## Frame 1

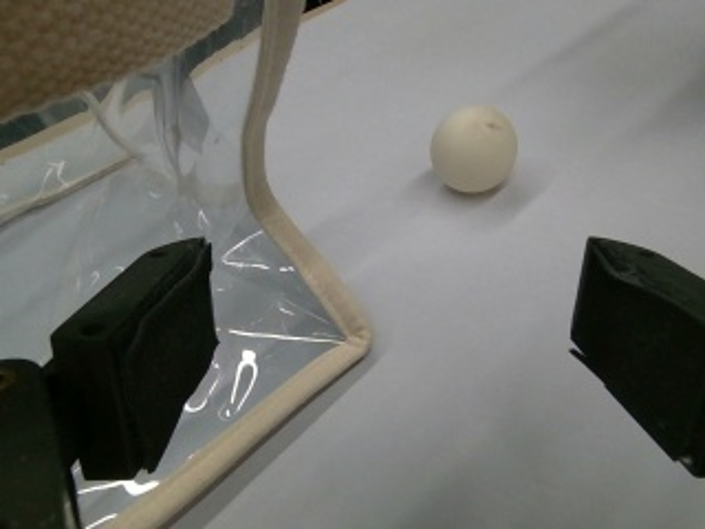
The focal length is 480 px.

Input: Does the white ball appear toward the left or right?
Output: right
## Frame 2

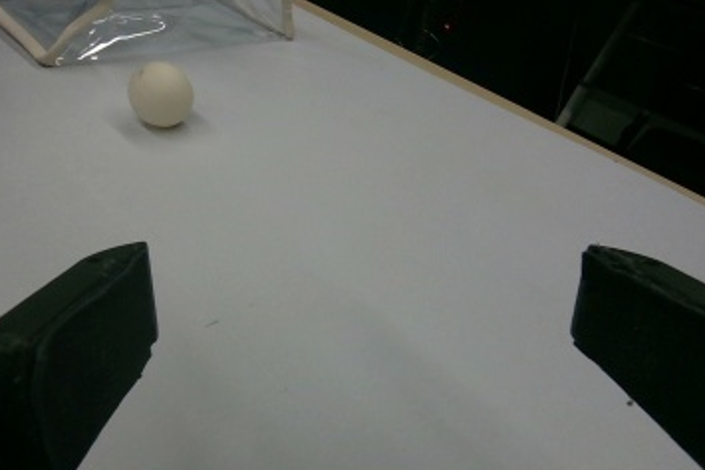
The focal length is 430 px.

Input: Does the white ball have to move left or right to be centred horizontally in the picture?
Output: right
